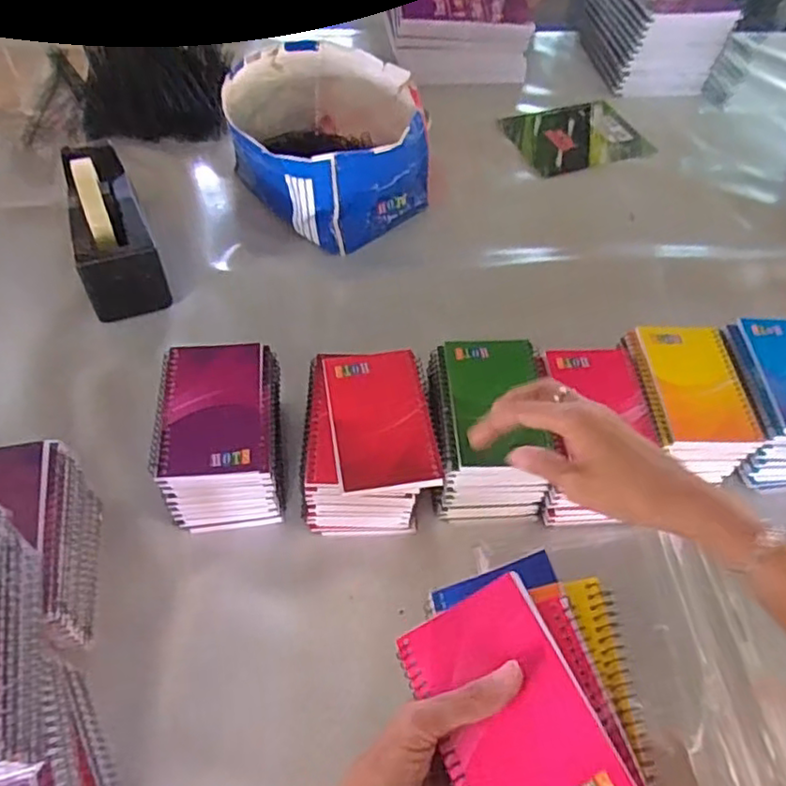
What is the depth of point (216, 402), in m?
0.536
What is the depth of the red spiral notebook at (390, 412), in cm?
54.2
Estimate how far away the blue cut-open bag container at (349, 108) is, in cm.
79.4
